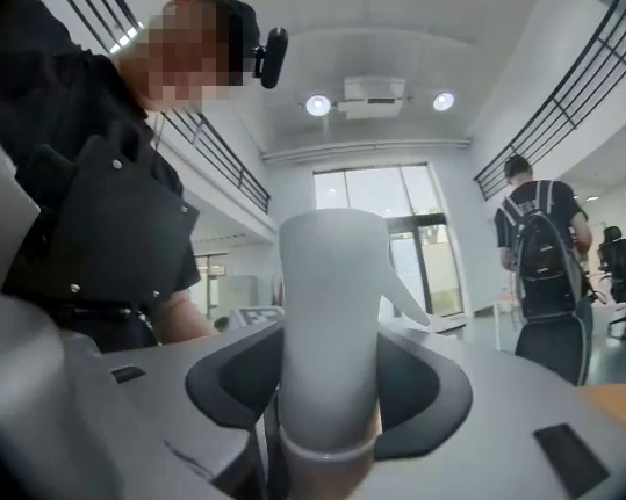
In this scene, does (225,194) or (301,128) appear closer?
(225,194)

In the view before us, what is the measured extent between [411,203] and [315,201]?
3548 millimetres

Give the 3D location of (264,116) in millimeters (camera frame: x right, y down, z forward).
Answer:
(-1850, -4719, 5153)

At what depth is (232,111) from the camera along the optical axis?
3.954 metres

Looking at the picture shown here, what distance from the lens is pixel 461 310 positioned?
15.253 feet

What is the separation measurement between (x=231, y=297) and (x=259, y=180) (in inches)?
157.69

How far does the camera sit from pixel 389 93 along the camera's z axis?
3762 mm

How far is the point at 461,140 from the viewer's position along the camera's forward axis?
4728mm

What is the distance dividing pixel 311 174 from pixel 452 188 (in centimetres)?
541.2

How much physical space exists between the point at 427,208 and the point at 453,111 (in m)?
4.064

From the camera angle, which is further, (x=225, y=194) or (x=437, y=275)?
(x=437, y=275)

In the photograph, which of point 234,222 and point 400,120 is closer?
point 234,222

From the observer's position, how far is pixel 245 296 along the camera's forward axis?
5177mm

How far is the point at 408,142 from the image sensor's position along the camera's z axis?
16.828 feet

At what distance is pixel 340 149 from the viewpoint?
5.650 m

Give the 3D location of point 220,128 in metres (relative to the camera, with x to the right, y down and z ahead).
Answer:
(-2.389, -2.961, 3.510)

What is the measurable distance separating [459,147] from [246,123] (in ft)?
27.060

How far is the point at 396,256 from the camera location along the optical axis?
5447 mm

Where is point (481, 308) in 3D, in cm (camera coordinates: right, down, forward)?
(545.3, 207.8, 418.1)

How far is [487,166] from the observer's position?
3.990 metres

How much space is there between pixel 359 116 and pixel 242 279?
255.66 inches
